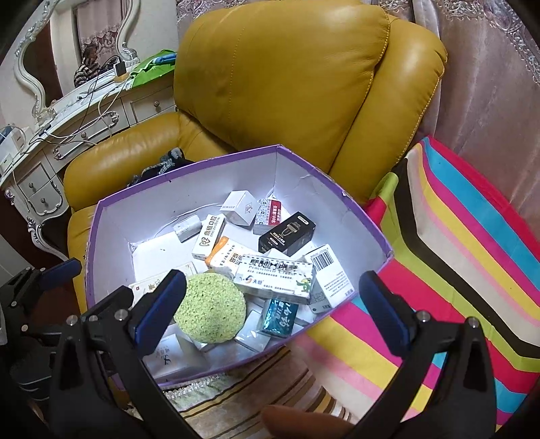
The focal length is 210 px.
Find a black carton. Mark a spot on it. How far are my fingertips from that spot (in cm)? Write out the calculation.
Where the fingertips would meet: pixel (275, 269), depth ≈ 12.9 cm
Black carton: pixel (293, 233), depth ≈ 29.1 cm
Forward = object depth - fingertip depth = 29.1 - 12.9 = 16.2 cm
Right of the fingertips ≈ 2.7 cm
Down from the fingertips ≈ -0.6 cm
Straight-line distance = √(forward² + right² + down²) = √(16.2² + 2.7² + (-0.6)²) = 16.4 cm
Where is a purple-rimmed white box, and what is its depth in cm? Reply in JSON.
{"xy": [124, 253], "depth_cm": 25.6}
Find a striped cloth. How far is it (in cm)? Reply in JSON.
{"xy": [428, 218], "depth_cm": 37.1}
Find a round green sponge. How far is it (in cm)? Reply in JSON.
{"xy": [211, 313], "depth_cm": 18.5}
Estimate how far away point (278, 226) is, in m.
0.301
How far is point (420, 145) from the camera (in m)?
0.335
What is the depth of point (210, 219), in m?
0.327
